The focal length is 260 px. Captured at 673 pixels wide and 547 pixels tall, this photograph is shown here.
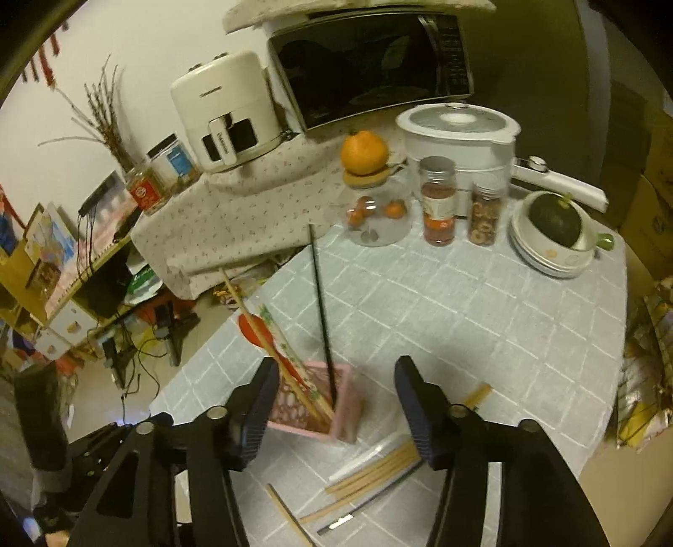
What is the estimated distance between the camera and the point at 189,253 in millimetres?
657

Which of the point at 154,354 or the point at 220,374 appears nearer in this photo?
the point at 220,374

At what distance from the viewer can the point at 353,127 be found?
0.528 metres

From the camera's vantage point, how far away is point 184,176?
538mm

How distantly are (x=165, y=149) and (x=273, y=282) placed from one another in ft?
1.558

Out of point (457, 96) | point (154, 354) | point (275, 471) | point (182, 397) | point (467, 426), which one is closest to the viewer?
point (467, 426)

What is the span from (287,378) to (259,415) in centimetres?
16.8

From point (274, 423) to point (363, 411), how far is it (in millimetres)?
121

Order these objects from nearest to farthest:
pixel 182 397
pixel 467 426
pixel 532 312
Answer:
pixel 467 426
pixel 532 312
pixel 182 397

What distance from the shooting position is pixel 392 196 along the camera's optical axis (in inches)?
16.33

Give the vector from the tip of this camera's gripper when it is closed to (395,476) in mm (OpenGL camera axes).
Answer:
(66, -174, -116)

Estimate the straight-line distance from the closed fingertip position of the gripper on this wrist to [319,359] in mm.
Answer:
243

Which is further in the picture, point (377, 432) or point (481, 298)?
point (481, 298)

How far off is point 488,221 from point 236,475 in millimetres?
548

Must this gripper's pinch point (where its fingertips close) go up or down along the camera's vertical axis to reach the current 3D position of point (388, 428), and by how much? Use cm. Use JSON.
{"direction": "down", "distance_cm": 12.5}

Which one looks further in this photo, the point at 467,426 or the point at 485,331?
the point at 485,331

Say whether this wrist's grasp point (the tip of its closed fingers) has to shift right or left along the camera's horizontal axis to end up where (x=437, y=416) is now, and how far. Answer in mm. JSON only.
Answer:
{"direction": "right", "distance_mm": 33}

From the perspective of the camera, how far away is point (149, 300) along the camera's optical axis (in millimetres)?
794

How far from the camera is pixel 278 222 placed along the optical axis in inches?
26.20

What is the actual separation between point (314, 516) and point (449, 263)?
1.389ft

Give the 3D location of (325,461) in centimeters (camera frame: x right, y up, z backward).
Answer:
(-1.6, -20.7, -27.8)

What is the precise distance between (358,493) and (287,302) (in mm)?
319

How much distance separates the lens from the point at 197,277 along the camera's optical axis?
2.348ft

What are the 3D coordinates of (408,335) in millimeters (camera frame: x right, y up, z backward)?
(98, -54, -350)

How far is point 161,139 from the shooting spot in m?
0.607

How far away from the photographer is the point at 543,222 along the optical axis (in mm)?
286

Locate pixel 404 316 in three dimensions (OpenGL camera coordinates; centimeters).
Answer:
(9.7, -2.9, -36.8)
